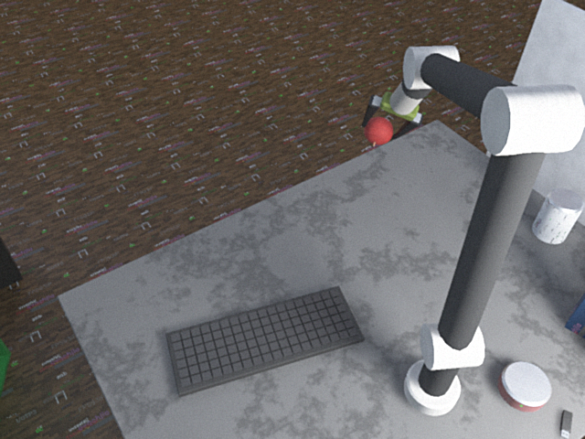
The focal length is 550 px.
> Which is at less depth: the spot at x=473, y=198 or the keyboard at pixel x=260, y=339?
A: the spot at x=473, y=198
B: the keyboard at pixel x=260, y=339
B
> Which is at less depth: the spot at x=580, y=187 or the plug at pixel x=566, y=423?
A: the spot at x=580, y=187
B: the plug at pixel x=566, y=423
B
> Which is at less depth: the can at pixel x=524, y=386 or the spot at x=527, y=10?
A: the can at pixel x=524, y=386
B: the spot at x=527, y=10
A
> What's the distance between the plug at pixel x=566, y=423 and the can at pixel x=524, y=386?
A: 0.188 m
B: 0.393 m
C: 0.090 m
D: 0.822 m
C
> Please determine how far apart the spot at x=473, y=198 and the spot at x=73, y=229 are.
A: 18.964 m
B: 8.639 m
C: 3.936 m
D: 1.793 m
D
